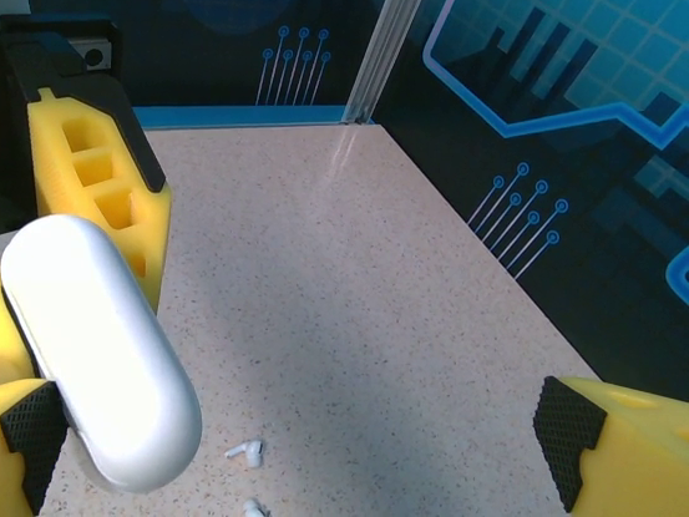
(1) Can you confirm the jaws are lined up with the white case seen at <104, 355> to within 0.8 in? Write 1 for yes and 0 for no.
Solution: 0
